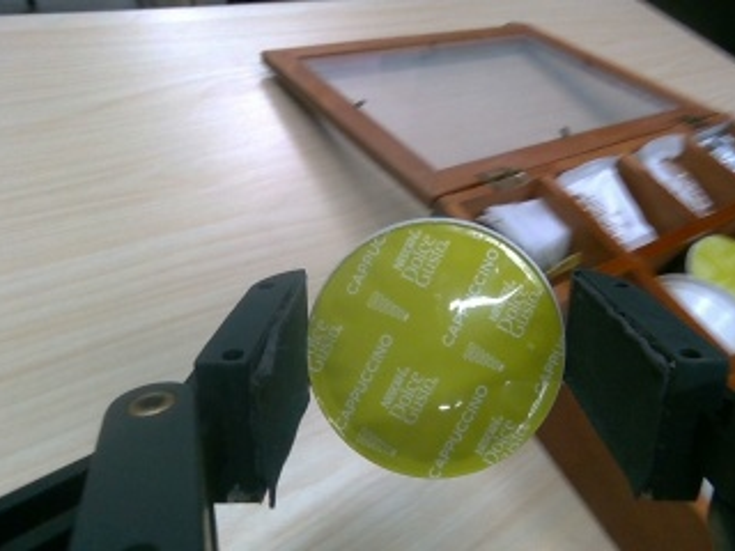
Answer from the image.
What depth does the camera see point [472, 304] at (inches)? around 3.7in
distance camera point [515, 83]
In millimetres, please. around 387mm
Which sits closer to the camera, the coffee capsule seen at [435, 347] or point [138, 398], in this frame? point [138, 398]
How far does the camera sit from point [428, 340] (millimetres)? around 94mm
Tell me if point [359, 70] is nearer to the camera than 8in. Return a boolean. false
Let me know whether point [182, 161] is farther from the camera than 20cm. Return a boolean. true
